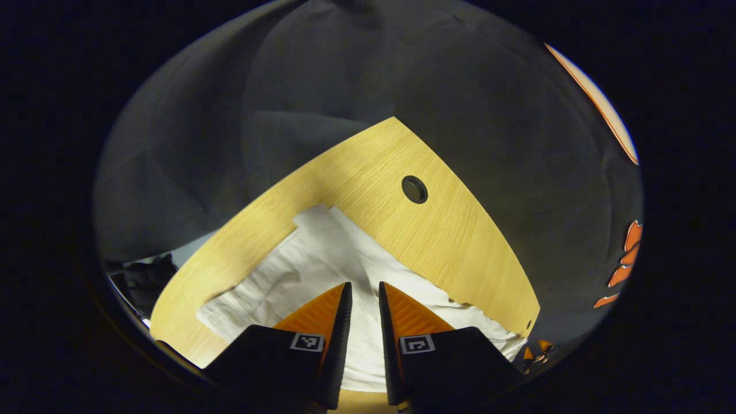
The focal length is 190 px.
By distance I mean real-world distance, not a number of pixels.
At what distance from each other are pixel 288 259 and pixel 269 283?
0.123 feet

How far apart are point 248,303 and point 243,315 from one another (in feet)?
0.07

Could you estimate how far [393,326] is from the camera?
0.08m

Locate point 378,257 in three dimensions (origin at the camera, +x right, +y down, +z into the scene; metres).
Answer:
(0.013, 0.067, 0.219)

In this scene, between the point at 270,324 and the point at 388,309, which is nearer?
the point at 388,309

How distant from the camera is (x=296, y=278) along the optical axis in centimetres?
17.2

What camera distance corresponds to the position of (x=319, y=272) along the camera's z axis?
0.605 ft

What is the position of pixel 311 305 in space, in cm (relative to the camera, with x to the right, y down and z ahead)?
(-3.7, 7.1, 10.2)

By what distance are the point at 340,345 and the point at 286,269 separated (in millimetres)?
130

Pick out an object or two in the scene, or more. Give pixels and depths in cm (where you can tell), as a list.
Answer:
- tabletop (453, 241)
- wooden table (368, 173)
- white trousers (321, 258): 19.1 cm

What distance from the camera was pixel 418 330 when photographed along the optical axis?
0.07m

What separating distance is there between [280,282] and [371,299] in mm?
105

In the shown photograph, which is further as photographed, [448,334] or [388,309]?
[388,309]

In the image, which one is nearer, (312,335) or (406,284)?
(312,335)

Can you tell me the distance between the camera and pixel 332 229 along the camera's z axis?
0.21 m

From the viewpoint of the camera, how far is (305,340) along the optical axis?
60mm

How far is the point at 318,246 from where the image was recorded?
0.19 meters

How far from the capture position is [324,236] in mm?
201
